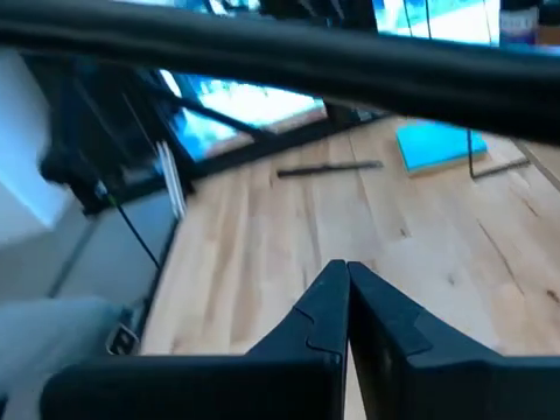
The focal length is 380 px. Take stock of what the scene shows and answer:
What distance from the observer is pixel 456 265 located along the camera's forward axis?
0.45 m

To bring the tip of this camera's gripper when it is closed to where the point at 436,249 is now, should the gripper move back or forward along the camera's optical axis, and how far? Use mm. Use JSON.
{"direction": "forward", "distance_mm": 368}

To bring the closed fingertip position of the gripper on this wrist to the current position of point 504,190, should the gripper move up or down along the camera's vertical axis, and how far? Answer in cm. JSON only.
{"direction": "up", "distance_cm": 4.6}

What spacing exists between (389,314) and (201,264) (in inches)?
23.20

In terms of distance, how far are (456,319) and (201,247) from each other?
0.43 metres

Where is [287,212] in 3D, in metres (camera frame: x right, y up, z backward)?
(0.015, -0.005, -0.652)

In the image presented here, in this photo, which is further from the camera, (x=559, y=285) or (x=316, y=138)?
(x=316, y=138)

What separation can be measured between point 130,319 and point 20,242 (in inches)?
107.90

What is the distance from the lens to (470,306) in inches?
15.81

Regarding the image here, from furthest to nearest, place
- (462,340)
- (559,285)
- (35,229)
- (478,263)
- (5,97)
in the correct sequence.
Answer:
(35,229)
(5,97)
(478,263)
(559,285)
(462,340)

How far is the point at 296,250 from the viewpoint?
0.57m

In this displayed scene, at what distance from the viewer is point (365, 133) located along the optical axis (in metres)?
0.75

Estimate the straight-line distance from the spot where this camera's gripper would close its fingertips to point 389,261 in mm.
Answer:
407

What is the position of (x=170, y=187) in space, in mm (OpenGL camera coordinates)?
(-222, 47, -798)

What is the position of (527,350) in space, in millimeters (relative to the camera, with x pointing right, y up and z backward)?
(241, -137, -346)

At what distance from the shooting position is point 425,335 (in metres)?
0.06

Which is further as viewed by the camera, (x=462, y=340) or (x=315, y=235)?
(x=315, y=235)

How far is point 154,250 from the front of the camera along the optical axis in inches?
28.29

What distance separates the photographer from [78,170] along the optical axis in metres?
0.85

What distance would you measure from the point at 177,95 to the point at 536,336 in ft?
2.32

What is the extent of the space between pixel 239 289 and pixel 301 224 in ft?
0.47

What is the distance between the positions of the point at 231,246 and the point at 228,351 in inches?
7.76

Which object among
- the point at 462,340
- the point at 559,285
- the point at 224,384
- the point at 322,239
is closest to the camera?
the point at 224,384

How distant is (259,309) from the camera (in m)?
0.52

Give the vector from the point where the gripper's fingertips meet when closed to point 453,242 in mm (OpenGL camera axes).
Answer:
(206, -23, -366)

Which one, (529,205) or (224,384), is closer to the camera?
(224,384)

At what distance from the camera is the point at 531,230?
0.44 metres
